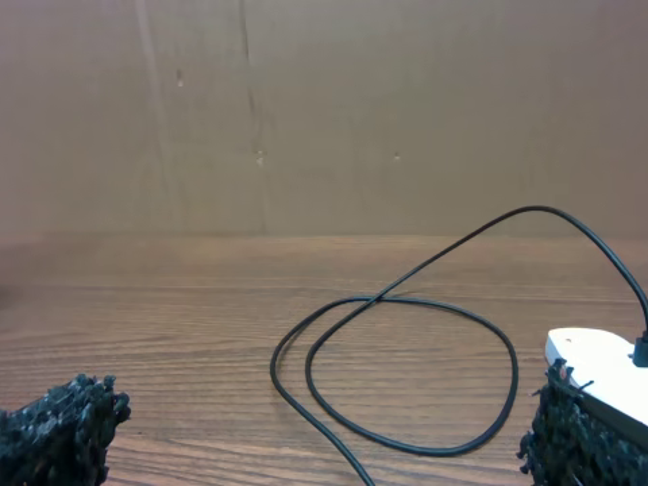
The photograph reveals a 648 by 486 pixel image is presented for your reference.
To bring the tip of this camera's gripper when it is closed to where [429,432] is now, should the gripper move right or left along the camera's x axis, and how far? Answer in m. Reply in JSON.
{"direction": "right", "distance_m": 0.076}

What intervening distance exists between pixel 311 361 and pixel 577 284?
31.4 centimetres

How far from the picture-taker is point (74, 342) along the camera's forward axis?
1.444ft

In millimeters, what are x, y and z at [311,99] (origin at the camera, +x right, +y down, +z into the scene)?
(-17, -190, 579)

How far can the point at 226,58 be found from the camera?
0.574 metres

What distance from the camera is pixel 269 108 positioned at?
1.943 feet

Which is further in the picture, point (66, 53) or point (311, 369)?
point (66, 53)

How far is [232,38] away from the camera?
1.845 ft

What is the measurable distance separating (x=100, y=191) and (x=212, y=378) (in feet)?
1.439

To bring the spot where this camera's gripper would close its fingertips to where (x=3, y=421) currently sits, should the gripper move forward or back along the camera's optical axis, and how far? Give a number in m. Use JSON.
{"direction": "back", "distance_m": 0.025}

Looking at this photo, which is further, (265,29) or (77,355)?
(265,29)

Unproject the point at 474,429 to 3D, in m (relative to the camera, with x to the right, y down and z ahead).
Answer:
(0.109, 0.135, 0.314)

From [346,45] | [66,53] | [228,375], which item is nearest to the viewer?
[228,375]

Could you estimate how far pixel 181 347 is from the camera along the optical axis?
422 mm

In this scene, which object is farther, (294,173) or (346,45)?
(294,173)

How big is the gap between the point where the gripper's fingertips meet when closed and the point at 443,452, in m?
0.244

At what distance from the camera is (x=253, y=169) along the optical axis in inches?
24.83

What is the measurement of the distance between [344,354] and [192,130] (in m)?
0.399

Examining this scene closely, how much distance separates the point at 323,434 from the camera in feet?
1.050

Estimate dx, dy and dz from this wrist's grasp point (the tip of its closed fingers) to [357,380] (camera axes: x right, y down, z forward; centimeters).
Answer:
(2.7, 8.1, 27.4)

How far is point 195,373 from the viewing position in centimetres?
38.8

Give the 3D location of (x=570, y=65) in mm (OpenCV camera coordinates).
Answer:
(295, -213, 517)

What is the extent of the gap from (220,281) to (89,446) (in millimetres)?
461

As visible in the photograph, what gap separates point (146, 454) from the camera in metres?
0.312

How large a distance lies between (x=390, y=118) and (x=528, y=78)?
17.2 centimetres

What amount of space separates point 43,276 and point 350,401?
1.521 feet

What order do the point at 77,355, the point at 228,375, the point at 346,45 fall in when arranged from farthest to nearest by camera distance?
the point at 346,45 > the point at 77,355 > the point at 228,375
